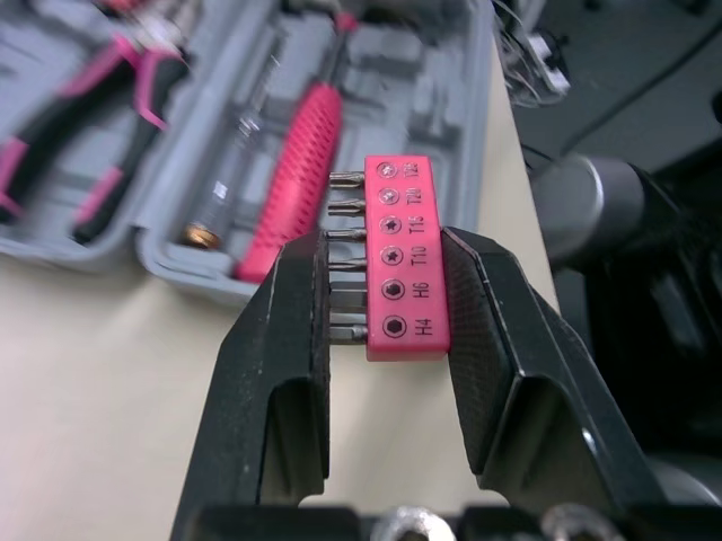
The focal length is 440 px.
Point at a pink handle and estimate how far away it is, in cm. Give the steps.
Position in the image: (299, 183)
Edges: (273, 177), (323, 197)
Size in the image = sqrt((323 - 273)^2 + (197 - 177)^2) = 54 px
Actual size: about 2.3 cm
Depth = focal length * actual size / size in the image = 440 * 2.3 / 54 = 18.7 cm
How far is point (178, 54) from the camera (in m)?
0.217
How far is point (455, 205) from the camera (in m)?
0.197
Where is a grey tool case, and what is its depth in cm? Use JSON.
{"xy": [414, 73], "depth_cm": 24.4}
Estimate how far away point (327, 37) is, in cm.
24.4
